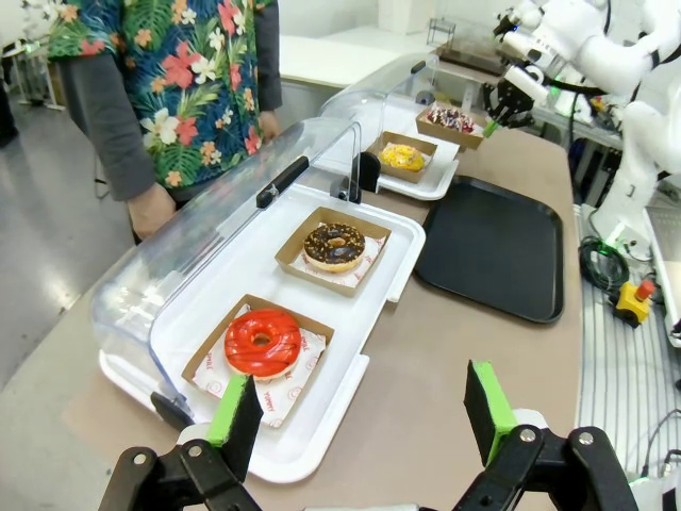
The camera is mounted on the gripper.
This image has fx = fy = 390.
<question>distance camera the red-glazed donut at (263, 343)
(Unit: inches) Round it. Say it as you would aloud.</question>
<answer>Eighteen inches</answer>
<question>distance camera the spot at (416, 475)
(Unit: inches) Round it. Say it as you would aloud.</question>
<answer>Fifteen inches</answer>
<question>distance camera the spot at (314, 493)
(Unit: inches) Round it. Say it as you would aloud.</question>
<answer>Fourteen inches</answer>
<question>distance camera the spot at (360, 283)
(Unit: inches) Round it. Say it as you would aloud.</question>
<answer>Twenty-one inches</answer>
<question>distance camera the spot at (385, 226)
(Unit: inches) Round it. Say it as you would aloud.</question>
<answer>Twenty-six inches</answer>
